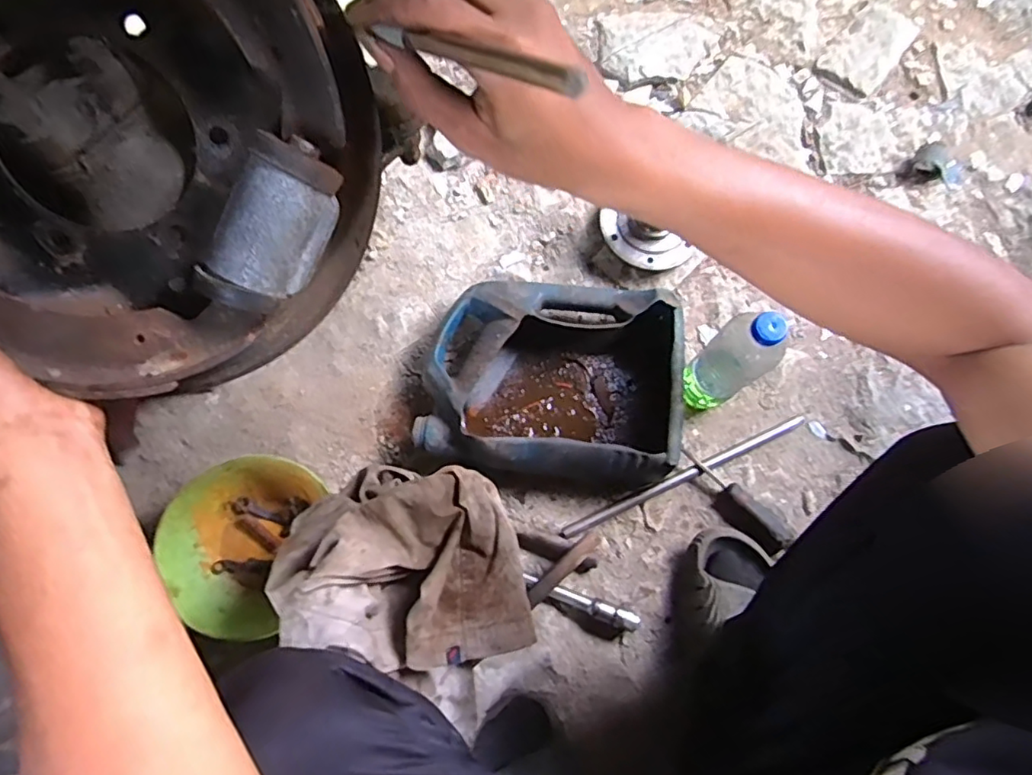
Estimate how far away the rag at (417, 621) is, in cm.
54.2
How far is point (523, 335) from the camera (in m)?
0.68
